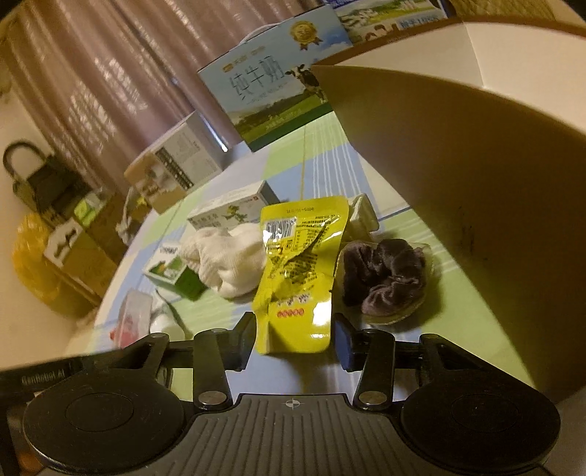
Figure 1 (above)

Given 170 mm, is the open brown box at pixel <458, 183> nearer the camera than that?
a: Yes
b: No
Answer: a
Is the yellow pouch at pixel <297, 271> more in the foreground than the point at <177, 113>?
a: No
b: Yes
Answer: b
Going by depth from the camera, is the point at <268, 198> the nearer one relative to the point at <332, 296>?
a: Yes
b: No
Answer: b
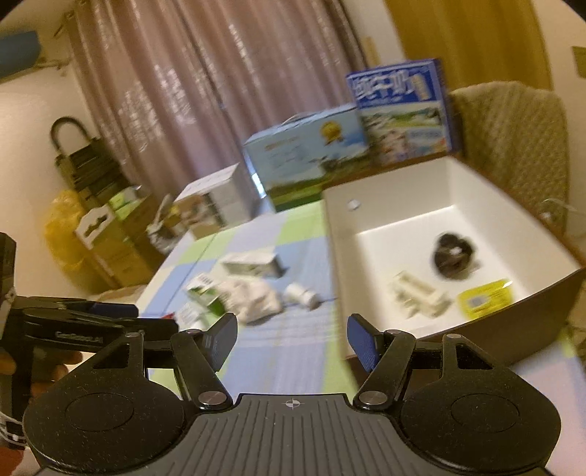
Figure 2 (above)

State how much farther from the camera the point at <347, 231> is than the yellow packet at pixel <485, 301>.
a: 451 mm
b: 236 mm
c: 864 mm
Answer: b
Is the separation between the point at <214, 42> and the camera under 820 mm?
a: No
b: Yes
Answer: a
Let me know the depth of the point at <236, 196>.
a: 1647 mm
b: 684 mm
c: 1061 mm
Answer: b
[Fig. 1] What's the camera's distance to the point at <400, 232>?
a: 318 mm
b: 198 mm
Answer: b
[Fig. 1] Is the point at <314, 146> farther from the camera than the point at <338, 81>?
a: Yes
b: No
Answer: a
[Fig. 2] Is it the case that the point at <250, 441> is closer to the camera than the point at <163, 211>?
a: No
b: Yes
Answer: b
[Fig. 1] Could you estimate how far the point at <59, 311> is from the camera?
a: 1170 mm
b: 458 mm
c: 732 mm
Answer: a
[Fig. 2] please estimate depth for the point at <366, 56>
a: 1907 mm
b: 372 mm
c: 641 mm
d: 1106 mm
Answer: d
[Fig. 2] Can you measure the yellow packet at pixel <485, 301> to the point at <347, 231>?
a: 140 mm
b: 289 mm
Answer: b
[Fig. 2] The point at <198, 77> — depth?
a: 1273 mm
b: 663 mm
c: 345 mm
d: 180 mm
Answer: a
